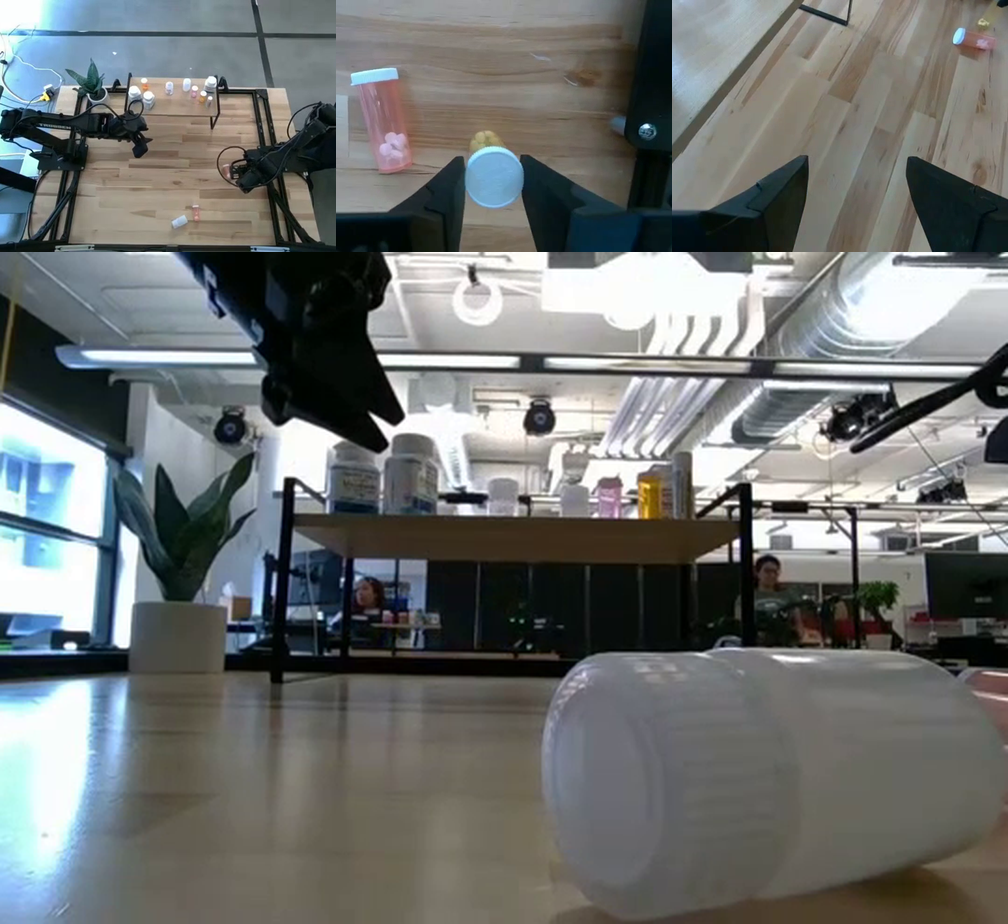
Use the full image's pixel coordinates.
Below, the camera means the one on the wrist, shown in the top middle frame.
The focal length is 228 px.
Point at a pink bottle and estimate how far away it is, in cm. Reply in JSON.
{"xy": [384, 120], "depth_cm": 16.1}
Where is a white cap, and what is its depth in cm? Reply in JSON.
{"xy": [493, 178], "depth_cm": 9.5}
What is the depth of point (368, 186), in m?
0.169
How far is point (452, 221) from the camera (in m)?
0.070
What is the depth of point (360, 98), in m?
0.158
